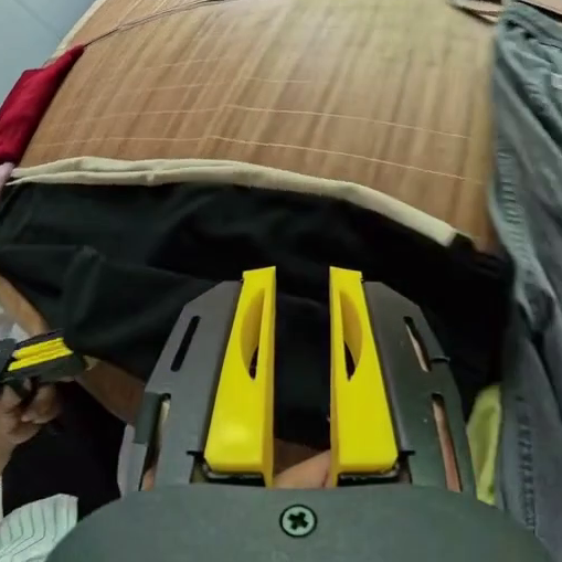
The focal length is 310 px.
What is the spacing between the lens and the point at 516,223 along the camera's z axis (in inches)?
8.75

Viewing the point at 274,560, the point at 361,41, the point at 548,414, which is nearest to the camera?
the point at 274,560

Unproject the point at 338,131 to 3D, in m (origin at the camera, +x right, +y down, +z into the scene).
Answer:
(0.067, -0.181, 0.343)

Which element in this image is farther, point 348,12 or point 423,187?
point 348,12

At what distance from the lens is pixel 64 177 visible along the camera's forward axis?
0.50 m

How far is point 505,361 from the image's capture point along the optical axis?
0.696 feet

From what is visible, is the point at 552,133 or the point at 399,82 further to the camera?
the point at 399,82

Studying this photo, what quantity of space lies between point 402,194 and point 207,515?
324 millimetres

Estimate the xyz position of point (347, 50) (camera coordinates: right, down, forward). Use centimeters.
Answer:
(9.0, -33.5, 36.6)

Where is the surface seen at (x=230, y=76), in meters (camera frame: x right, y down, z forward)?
(-0.086, -0.324, 0.426)

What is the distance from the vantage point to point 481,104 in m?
0.29

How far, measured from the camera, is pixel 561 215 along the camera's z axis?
0.18 m

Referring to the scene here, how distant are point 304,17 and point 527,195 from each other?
0.46 metres

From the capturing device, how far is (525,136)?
0.682 feet

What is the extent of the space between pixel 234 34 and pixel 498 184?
506 mm

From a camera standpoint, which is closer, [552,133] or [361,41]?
[552,133]

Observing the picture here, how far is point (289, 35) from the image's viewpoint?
0.41 metres

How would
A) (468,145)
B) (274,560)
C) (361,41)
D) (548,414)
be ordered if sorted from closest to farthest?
1. (274,560)
2. (548,414)
3. (468,145)
4. (361,41)

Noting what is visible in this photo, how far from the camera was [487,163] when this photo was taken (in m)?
0.28

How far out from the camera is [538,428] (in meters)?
0.17

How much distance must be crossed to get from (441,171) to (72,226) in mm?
562

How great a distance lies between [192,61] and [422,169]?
457 millimetres

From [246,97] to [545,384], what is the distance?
1.601 ft
